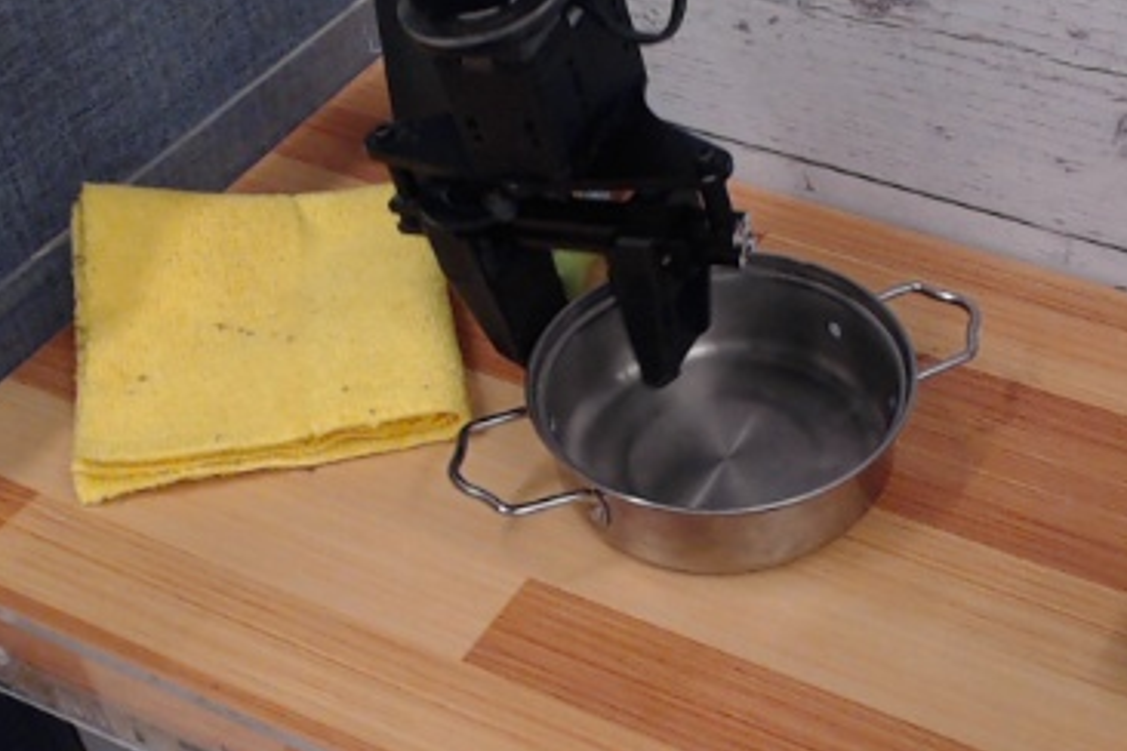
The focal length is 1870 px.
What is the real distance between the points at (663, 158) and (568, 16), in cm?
3.9
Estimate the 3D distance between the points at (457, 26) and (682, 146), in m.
0.06
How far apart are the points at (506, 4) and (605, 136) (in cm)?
4.8
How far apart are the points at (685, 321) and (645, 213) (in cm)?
4.4
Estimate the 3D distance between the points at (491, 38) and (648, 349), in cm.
9.4
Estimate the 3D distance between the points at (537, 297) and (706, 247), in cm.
7.2
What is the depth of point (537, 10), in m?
0.42
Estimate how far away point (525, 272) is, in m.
0.50
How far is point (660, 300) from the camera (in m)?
0.46
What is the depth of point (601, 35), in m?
0.45
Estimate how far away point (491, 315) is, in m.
0.49
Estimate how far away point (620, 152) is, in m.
0.45
